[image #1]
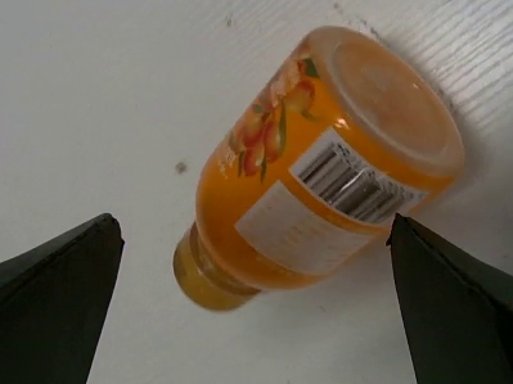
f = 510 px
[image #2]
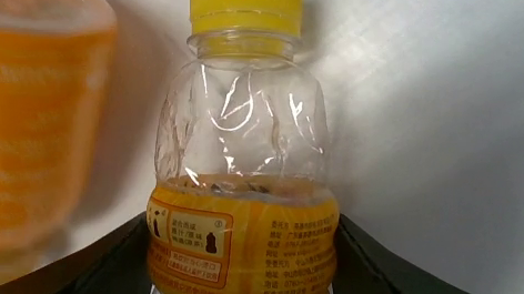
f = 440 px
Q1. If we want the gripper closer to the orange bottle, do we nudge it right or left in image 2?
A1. Left

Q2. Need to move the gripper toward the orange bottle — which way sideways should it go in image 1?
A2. Right

